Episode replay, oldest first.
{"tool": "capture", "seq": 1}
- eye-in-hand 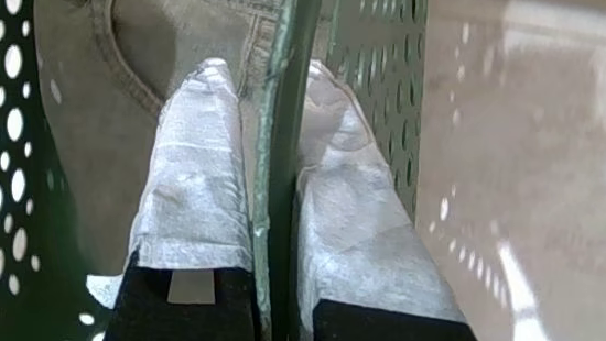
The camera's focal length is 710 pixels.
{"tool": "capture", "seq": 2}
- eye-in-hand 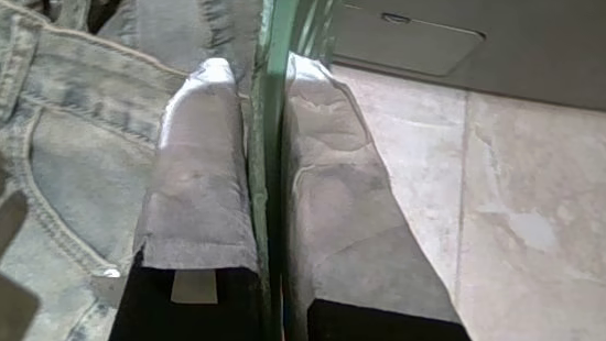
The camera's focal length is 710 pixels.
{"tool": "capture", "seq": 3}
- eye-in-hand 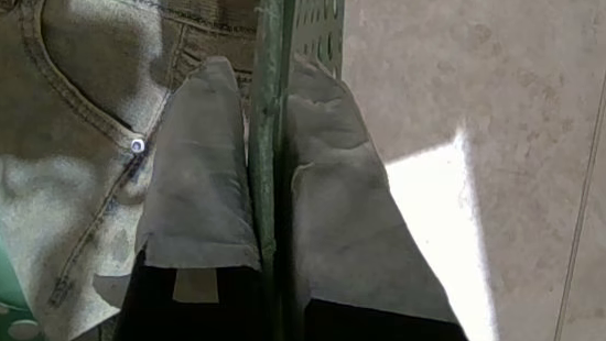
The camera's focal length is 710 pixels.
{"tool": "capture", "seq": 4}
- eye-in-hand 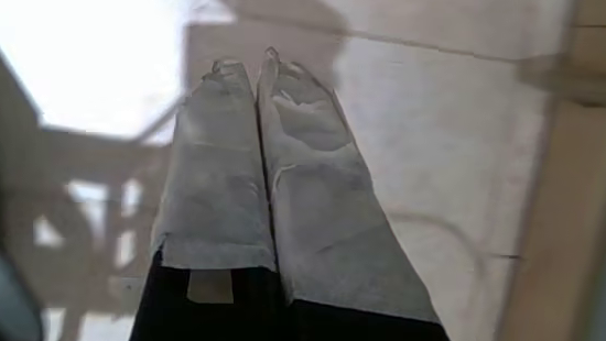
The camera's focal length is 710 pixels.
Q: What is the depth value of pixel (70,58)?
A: 63.2cm
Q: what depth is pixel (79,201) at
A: 65.5cm
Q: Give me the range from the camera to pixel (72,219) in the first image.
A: 34.3cm
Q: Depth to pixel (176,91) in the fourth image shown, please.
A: 65.9cm
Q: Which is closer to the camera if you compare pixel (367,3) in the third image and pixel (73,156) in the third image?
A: pixel (73,156) in the third image
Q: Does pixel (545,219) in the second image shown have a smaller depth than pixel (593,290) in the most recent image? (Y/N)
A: N
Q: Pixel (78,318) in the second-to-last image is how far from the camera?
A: 31.5cm
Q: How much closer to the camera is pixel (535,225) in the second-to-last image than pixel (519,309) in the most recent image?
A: 28.4cm
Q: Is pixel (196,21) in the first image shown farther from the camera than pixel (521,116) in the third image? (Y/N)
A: N
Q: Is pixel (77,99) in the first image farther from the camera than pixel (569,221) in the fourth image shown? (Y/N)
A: N
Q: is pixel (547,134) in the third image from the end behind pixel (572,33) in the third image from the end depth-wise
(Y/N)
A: Y
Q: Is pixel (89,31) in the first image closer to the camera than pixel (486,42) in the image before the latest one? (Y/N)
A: Y
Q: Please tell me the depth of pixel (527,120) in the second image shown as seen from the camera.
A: 81.1cm
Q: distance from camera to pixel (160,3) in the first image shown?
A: 30.8cm
